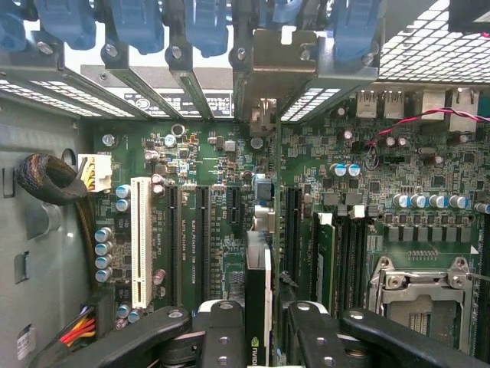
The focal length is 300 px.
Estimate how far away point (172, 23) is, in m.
0.087
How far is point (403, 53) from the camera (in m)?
0.129
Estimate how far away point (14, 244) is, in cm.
14.3
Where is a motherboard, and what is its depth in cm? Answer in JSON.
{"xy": [381, 229], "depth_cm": 21.2}
